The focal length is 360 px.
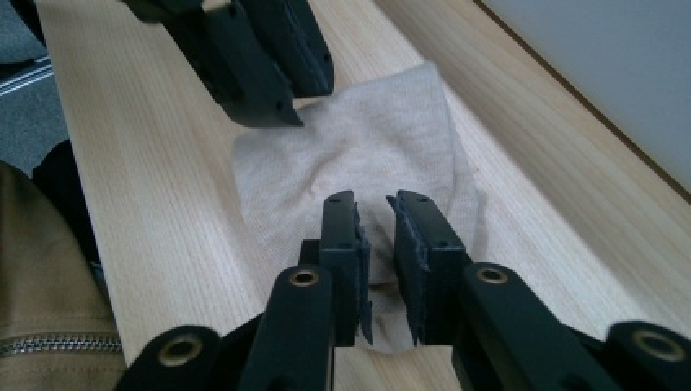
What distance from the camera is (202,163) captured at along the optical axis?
164mm

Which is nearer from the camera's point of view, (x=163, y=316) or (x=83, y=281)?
(x=163, y=316)

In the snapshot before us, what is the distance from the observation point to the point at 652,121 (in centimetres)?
13.3

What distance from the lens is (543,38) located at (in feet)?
0.52

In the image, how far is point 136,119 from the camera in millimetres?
177

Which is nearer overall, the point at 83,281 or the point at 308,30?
the point at 308,30

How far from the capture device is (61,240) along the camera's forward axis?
192mm

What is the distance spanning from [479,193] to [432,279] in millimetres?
94

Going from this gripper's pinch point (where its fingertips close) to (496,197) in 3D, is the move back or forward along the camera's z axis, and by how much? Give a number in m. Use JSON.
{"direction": "forward", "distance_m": 0.034}

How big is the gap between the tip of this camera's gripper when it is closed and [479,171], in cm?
6.5

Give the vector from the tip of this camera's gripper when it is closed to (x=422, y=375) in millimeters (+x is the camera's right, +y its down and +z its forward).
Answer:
(18, 57, 11)

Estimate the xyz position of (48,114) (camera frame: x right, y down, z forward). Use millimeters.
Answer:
(-896, -243, 1061)

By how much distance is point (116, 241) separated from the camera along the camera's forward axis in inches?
6.00

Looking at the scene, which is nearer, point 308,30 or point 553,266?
point 308,30

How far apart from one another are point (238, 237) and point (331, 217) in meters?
0.08

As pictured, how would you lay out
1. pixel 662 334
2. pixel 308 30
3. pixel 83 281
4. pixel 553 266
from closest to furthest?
pixel 662 334
pixel 308 30
pixel 553 266
pixel 83 281

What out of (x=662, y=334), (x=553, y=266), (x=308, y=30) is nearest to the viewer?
(x=662, y=334)

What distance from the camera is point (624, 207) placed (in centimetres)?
14.1

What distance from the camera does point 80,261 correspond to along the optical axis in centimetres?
18.0

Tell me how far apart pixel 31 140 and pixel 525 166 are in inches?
52.43

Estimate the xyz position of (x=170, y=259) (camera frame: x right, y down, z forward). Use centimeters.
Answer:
(-7.3, 2.7, 14.7)

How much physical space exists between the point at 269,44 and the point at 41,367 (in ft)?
0.49

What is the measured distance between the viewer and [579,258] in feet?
0.44

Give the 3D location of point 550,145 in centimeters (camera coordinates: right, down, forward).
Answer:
(9.0, -2.2, 15.4)

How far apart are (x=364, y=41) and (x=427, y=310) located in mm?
157

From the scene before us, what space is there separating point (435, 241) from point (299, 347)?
0.107 ft

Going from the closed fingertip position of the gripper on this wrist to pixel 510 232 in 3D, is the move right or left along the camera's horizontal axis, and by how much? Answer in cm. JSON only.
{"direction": "right", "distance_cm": 5.7}
